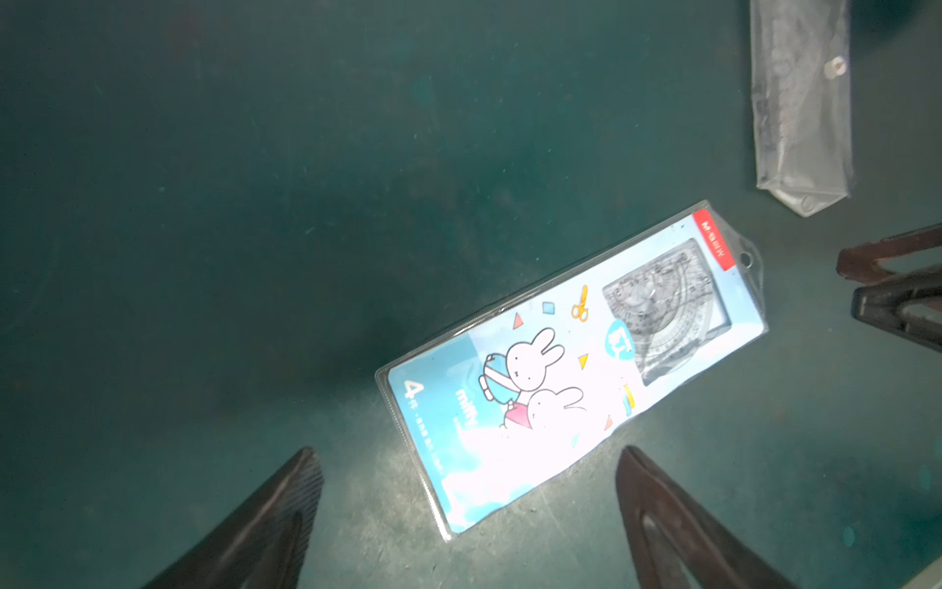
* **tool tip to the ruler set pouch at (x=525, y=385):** 3.3 inches
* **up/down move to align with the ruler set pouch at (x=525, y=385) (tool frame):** 1.3 inches down
